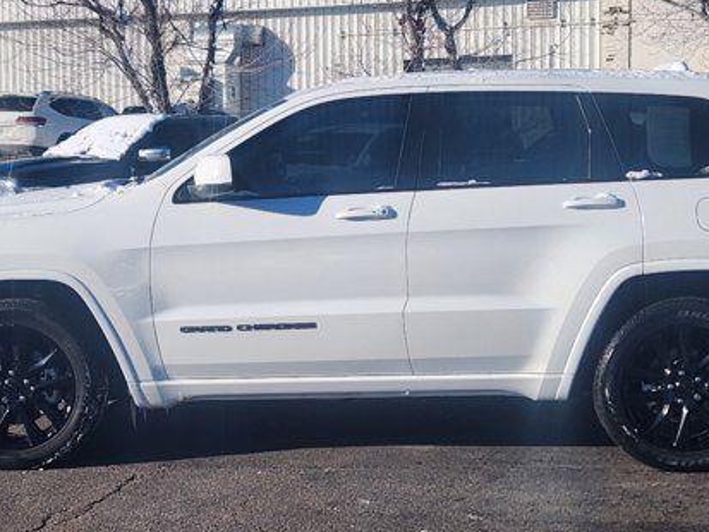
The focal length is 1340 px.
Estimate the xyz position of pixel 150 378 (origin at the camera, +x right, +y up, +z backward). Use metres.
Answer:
(-0.96, -0.53, -6.32)

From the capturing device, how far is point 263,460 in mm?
6598

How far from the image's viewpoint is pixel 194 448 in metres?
6.86

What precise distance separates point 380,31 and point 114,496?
79.2 ft

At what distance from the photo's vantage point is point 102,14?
64.7ft

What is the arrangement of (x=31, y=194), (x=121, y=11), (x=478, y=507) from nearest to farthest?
(x=478, y=507)
(x=31, y=194)
(x=121, y=11)

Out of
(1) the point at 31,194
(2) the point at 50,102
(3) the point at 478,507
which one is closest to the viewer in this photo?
(3) the point at 478,507

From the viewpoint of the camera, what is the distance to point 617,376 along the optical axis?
6.13 metres

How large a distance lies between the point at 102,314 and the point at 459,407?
7.74 ft

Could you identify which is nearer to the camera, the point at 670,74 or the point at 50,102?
the point at 670,74

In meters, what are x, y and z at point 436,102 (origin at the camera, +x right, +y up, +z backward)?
(0.39, 0.78, -6.40)

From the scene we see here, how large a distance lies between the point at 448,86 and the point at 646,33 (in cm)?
2156

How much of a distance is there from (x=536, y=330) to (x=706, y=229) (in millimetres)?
896

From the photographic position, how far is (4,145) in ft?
94.6

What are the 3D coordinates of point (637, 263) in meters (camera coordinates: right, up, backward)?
(1.28, 0.01, -6.05)

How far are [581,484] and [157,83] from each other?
15353mm

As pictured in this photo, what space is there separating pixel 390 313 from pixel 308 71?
82.9ft

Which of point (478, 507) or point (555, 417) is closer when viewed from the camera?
point (478, 507)

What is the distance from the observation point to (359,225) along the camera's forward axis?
6.16 m

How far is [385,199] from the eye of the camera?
6196mm

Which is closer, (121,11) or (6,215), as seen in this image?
(6,215)

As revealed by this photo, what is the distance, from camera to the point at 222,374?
630cm

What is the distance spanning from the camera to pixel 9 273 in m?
6.30
